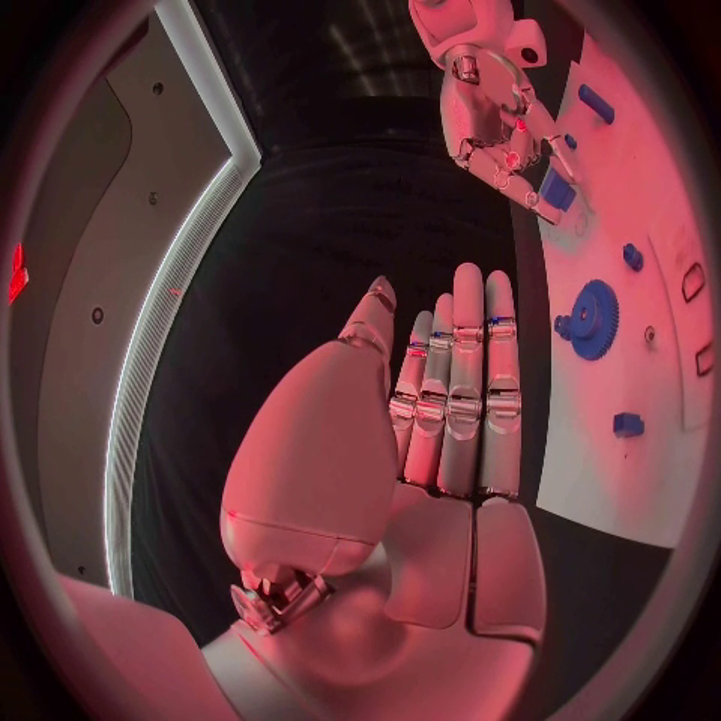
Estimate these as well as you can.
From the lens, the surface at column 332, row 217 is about 85.9 centimetres away.
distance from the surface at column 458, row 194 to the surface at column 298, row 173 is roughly 93.0 centimetres
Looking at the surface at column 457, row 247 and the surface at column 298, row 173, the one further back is the surface at column 298, row 173.
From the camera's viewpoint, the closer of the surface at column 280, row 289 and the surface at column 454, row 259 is the surface at column 454, row 259.
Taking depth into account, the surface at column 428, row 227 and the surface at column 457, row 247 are 13.7 centimetres apart.
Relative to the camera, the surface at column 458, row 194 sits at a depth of 77.2 centimetres.
